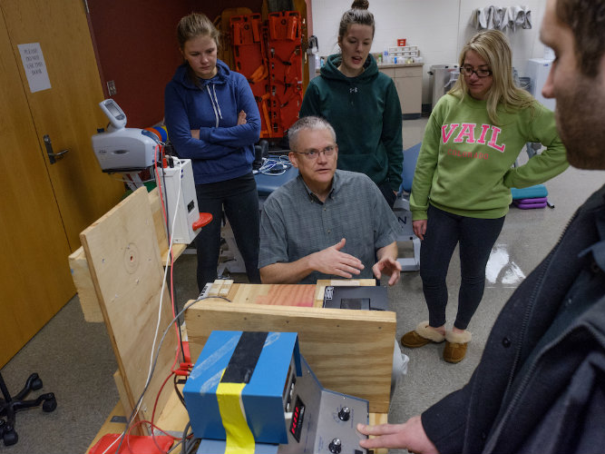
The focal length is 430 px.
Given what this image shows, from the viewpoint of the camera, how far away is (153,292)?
1199mm

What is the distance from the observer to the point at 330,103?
2359 mm

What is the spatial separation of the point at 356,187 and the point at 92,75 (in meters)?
2.57

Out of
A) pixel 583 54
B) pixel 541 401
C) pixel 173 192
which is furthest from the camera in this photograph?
pixel 173 192

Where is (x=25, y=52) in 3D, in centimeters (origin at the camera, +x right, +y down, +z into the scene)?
(-172, -109, 268)

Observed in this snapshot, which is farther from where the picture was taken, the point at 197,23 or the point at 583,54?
the point at 197,23

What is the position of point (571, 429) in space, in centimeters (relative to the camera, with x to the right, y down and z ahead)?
(37, 28, 59)

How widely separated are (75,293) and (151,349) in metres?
2.35

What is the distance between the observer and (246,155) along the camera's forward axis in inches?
98.4

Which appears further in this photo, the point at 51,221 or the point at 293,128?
the point at 51,221

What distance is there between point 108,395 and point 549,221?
3722mm

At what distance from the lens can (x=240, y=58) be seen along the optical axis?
4497 millimetres

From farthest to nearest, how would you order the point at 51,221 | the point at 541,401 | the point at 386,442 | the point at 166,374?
the point at 51,221
the point at 166,374
the point at 386,442
the point at 541,401

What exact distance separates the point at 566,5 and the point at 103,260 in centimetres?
94

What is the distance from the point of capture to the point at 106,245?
3.14 feet

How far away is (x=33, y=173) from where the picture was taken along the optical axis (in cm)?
275

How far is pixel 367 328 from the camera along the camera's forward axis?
1.02m

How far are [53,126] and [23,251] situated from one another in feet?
2.86

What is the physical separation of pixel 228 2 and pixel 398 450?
4700 millimetres

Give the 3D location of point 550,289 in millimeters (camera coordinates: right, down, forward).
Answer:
(407, 102, 708)

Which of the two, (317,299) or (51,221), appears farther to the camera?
(51,221)

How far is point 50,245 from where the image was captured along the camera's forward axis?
291 centimetres

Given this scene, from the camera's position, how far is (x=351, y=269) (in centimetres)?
152
